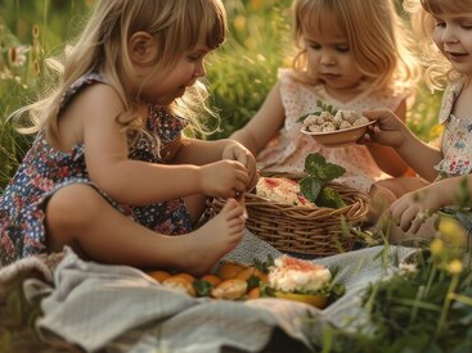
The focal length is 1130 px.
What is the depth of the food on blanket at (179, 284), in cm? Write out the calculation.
Opposite edges: (163, 281), (195, 293)
Physical size ≈ 9.1 cm
Apparent size = √((195 − 163)² + (293 − 281)²) = 34 px
Depth = focal length × physical size / apparent size = 1130 × 9.1 / 34 = 302.4 cm
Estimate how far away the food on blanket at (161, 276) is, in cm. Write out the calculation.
Opposite edges: (148, 272), (170, 277)
Physical size ≈ 6.0 cm
Apparent size = √((170 − 148)² + (277 − 272)²) = 23 px
Depth = focal length × physical size / apparent size = 1130 × 6.0 / 23 = 294.8 cm
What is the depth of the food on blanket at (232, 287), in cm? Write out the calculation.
Opposite edges: (212, 289), (247, 289)
Physical size ≈ 9.4 cm
Apparent size = 247 − 212 = 35 px
Depth = focal length × physical size / apparent size = 1130 × 9.4 / 35 = 303.5 cm
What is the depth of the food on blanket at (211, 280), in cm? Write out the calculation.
Opposite edges: (197, 280), (222, 280)
Physical size ≈ 6.7 cm
Apparent size = 222 − 197 = 25 px
Depth = focal length × physical size / apparent size = 1130 × 6.7 / 25 = 302.8 cm
